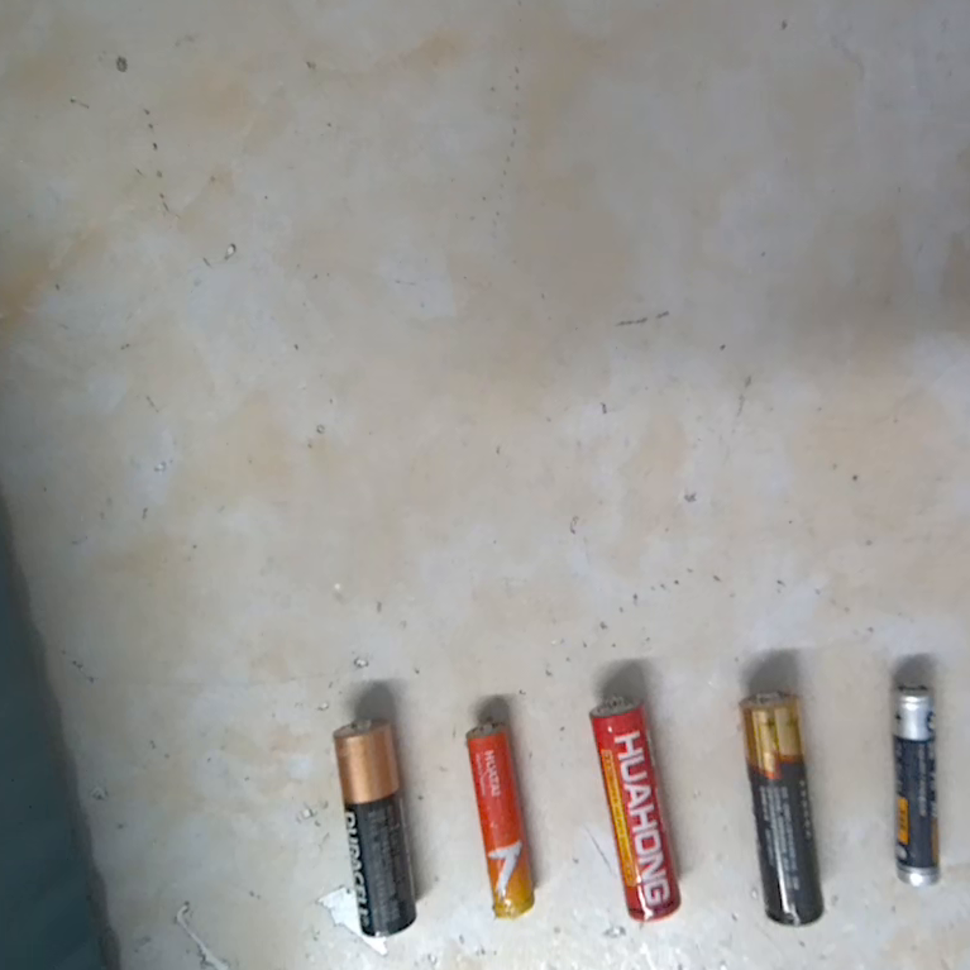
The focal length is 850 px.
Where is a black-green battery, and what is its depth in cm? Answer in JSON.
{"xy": [914, 701], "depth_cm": 19.5}
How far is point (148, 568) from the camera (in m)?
0.22
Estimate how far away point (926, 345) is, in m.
0.20
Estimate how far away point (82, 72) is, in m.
0.21
